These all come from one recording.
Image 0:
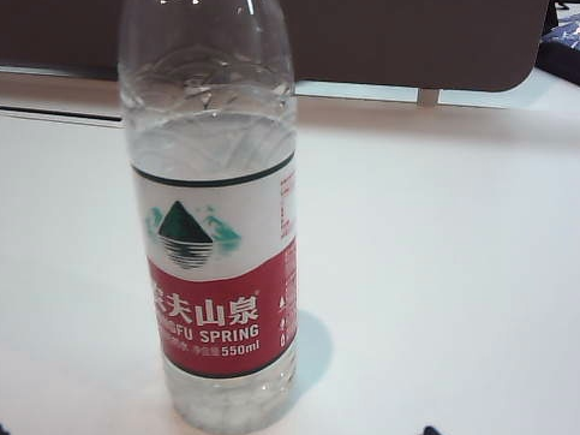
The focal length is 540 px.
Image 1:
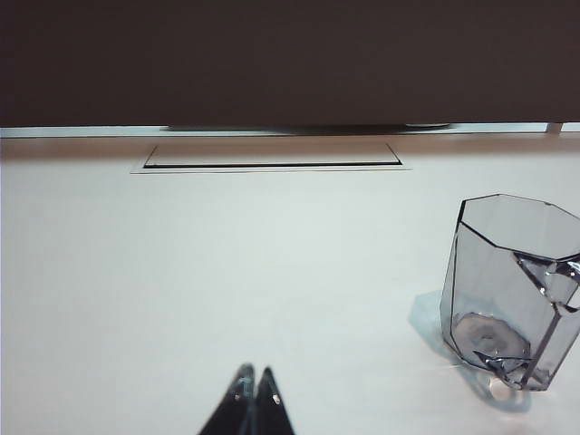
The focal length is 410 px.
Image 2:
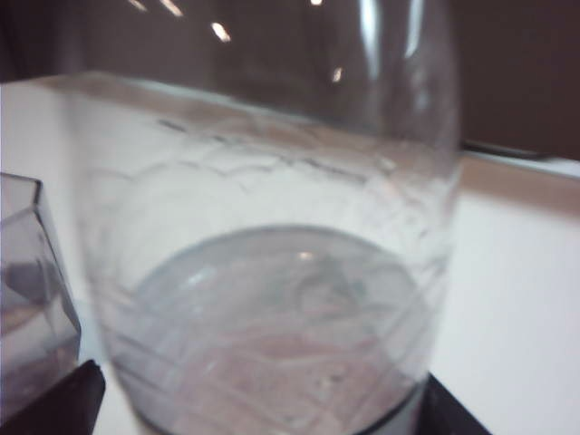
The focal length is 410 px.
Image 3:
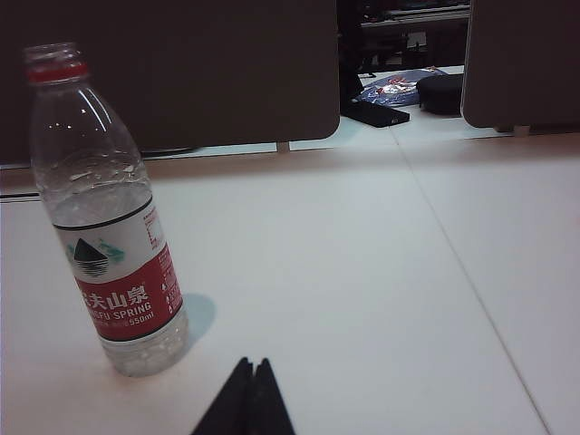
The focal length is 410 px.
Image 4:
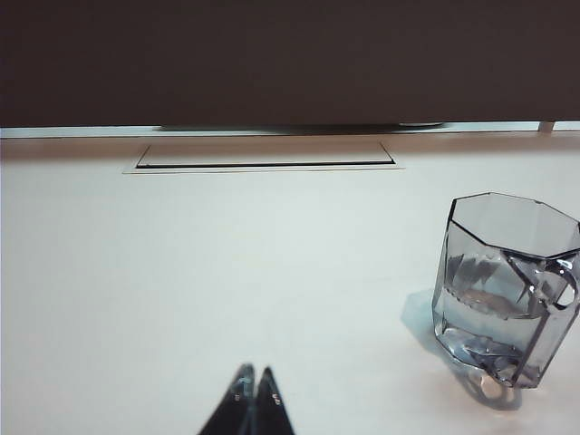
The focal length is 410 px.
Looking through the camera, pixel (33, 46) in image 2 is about 245.7 centimeters away.
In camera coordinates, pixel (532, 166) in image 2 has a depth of 47.1 centimeters.
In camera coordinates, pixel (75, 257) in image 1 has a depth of 40.0 centimeters.
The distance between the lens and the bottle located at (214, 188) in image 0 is 18.0 centimeters.
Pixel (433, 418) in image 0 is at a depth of 25.2 centimeters.
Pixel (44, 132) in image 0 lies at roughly 57.4 centimeters from the camera.
